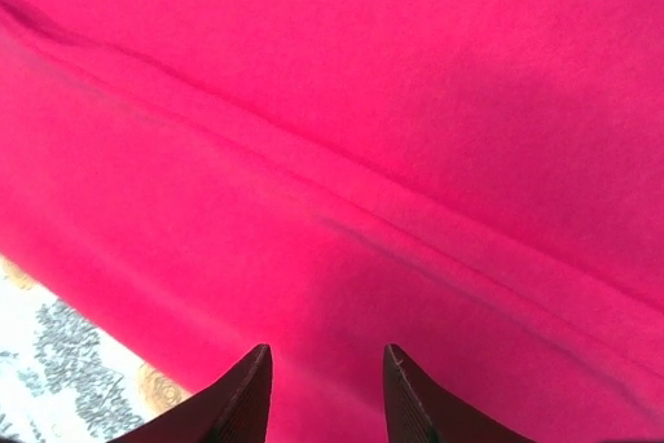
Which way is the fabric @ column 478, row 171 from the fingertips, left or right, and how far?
4.4 cm right
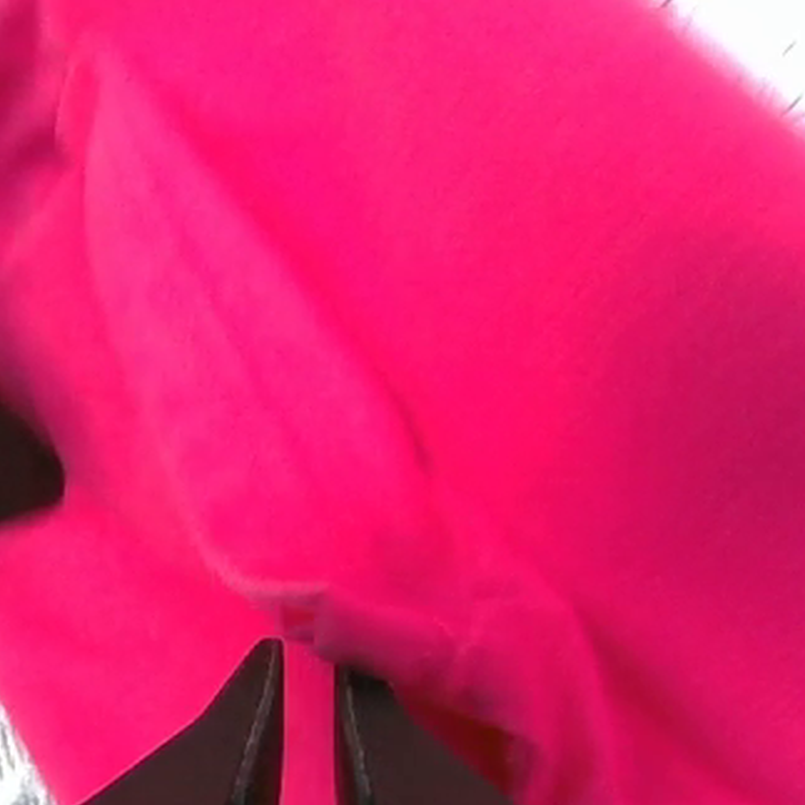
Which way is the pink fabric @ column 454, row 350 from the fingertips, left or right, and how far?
2.4 cm right
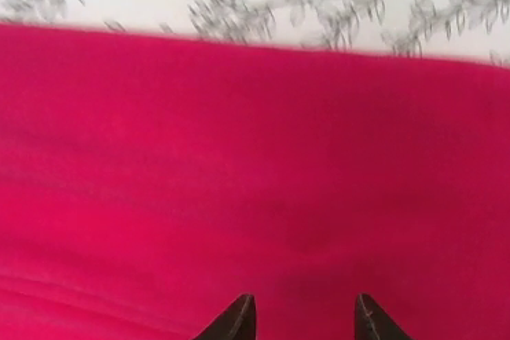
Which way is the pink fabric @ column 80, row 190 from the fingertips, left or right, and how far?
8.4 cm left
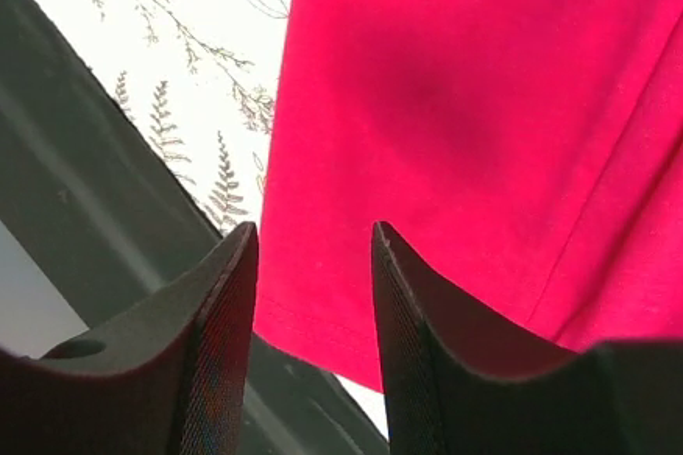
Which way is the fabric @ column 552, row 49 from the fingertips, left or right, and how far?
6.0 cm right
